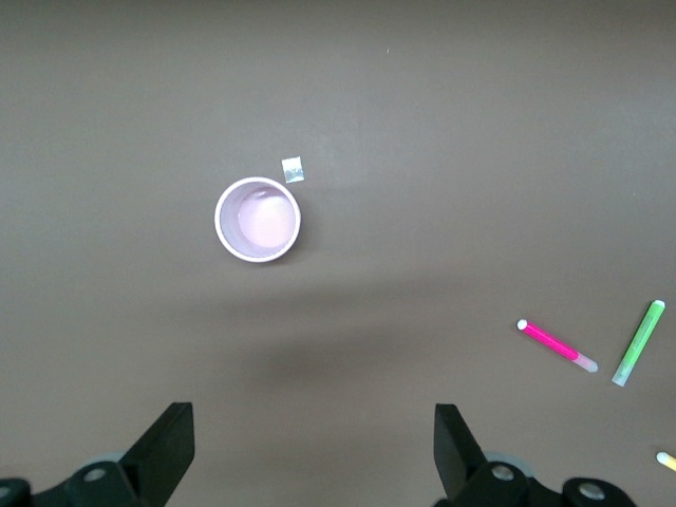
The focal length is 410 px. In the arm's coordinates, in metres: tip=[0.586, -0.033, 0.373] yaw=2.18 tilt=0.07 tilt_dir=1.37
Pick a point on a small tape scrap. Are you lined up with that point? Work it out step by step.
Small tape scrap: pixel (293, 169)
Where the gripper would land: (319, 265)
Offset right in the picture ≈ -0.030 m
Offset up in the picture ≈ 0.126 m
Picture right, in the arm's axes = (cos(yaw), sin(yaw)) = (cos(2.18), sin(2.18)) = (-0.572, 0.820)
Picture up, in the arm's axes = (-sin(yaw), cos(yaw)) = (-0.820, -0.572)
Move = offset right * picture right + offset up * picture up = -0.030 * (-0.572, 0.820) + 0.126 * (-0.820, -0.572) = (-0.086, -0.097) m
Target = tip + move = (0.586, -0.033) + (-0.086, -0.097) = (0.500, -0.130) m
Distance to move = sqrt((-0.086)^2 + (-0.097)^2) = 0.130 m
Lined up (within 0.02 m)? 0.130 >= 0.02, so no
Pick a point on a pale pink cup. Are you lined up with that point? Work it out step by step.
Pale pink cup: pixel (257, 221)
Where the gripper would land: (319, 265)
Offset right in the picture ≈ -0.078 m
Offset up in the picture ≈ 0.061 m
Picture right, in the arm's axes = (cos(yaw), sin(yaw)) = (cos(2.18), sin(2.18)) = (-0.572, 0.820)
Picture up, in the arm's axes = (-sin(yaw), cos(yaw)) = (-0.820, -0.572)
Move = offset right * picture right + offset up * picture up = -0.078 * (-0.572, 0.820) + 0.061 * (-0.820, -0.572) = (-0.005, -0.099) m
Target = tip + move = (0.586, -0.033) + (-0.005, -0.099) = (0.581, -0.132) m
Distance to move = sqrt((-0.005)^2 + (-0.099)^2) = 0.099 m
Lined up (within 0.02 m)? 0.099 >= 0.02, so no
